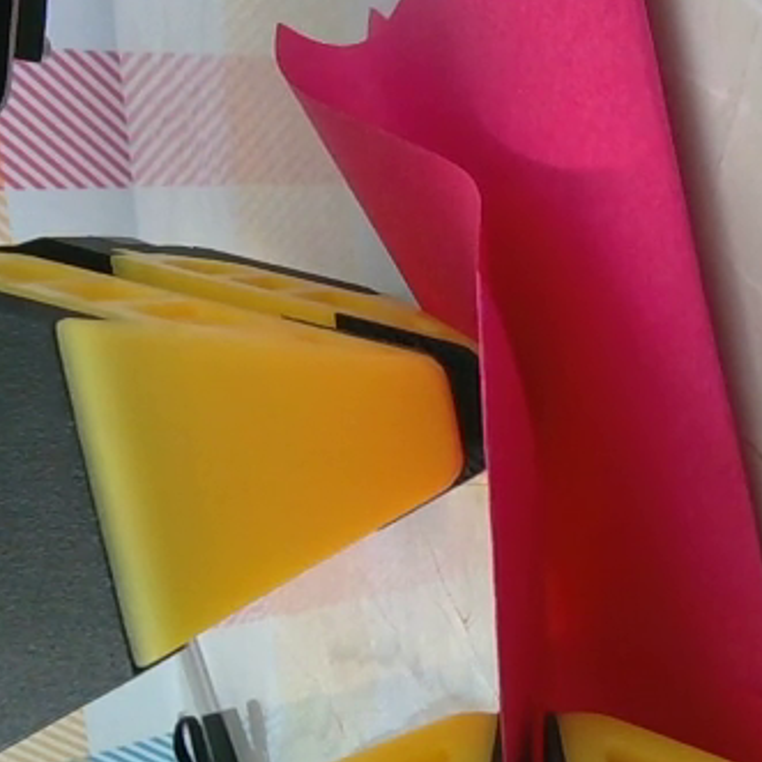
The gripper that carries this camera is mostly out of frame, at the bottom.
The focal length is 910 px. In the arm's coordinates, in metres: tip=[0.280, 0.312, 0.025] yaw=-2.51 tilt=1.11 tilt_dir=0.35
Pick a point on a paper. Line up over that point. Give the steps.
Paper: pixel (496, 134)
Spot straight below the gripper: (657, 717)
Offset right in the image ≈ -0.024 m
Offset up in the image ≈ 0.064 m
Image right, in the arm's axes = (cos(yaw), sin(yaw)) = (cos(-2.51), sin(-2.51)) = (-0.807, -0.590)
Image up, in the arm's axes = (-sin(yaw), cos(yaw)) = (0.590, -0.807)
Move = offset right × image right + offset up × image up = -0.024 × (-0.807, -0.590) + 0.064 × (0.590, -0.807) = (0.057, -0.037) m
Goal = tip + move = (0.280, 0.312) + (0.057, -0.037) = (0.337, 0.275) m
Length of the move = √(0.057² + (-0.037)²) = 0.068 m
Lined up already (within 0.02 m)? 0.068 ≥ 0.02, so no
